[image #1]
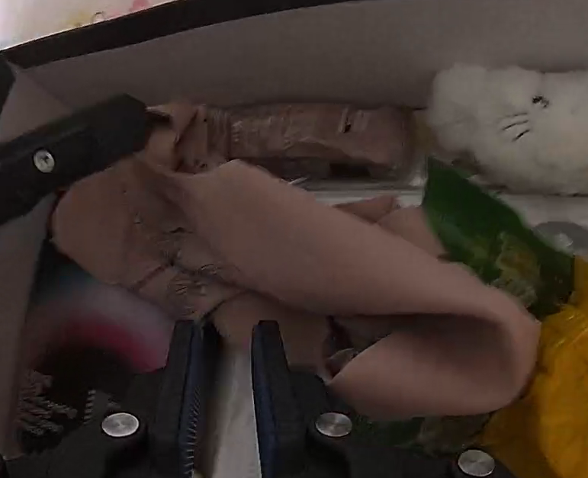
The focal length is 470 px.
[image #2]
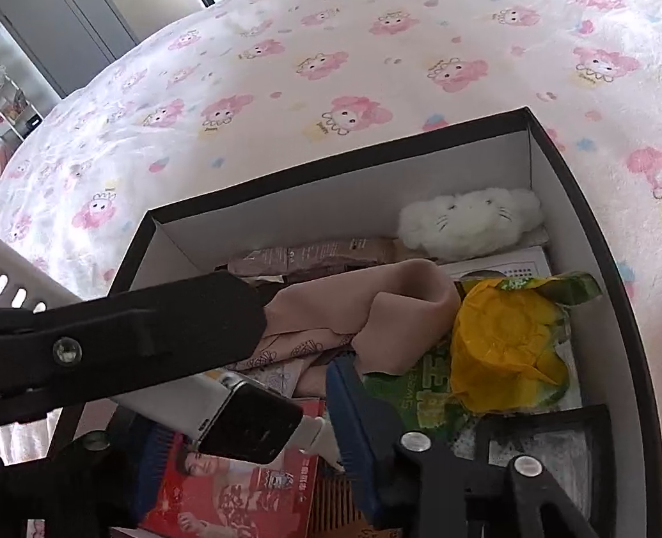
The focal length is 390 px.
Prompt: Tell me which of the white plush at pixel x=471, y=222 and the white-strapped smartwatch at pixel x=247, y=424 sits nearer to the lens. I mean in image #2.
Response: white-strapped smartwatch

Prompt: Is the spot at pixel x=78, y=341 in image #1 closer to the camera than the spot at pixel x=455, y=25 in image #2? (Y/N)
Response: Y.

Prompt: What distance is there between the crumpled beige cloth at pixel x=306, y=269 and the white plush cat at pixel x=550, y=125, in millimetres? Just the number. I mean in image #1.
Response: 93

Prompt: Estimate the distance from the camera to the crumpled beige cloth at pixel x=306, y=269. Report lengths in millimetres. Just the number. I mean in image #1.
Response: 134

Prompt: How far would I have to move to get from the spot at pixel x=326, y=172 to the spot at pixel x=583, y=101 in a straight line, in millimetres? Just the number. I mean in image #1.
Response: 104

